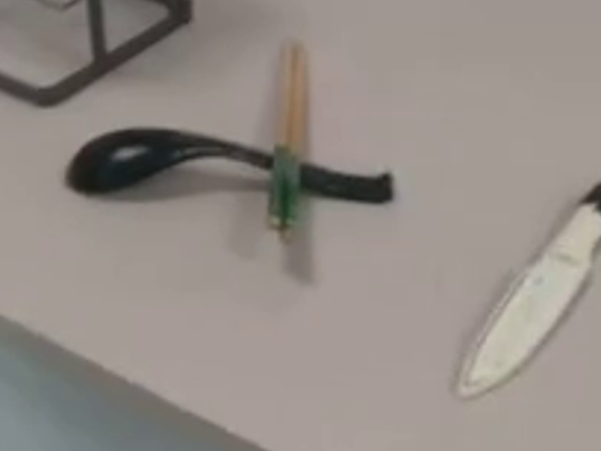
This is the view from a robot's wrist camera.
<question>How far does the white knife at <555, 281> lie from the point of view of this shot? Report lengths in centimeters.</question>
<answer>46.2</answer>
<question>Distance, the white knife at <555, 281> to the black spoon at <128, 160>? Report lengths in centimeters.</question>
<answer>22.0</answer>
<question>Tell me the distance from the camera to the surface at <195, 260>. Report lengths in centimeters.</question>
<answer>47.5</answer>
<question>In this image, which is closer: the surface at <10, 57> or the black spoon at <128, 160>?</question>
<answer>black spoon at <128, 160></answer>
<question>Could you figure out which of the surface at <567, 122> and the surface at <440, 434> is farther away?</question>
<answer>surface at <567, 122></answer>
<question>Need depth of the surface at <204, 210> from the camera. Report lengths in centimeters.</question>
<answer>50.8</answer>
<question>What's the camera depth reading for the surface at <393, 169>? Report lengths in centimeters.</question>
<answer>55.2</answer>
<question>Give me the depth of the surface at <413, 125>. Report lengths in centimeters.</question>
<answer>58.9</answer>
